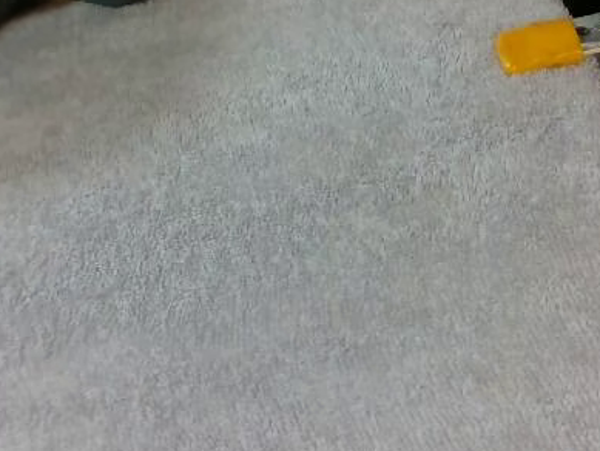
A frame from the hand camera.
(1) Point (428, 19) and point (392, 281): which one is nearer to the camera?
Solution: point (392, 281)
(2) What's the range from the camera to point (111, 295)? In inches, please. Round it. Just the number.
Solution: 14
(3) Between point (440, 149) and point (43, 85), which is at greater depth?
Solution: point (43, 85)
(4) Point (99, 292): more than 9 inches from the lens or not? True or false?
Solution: True
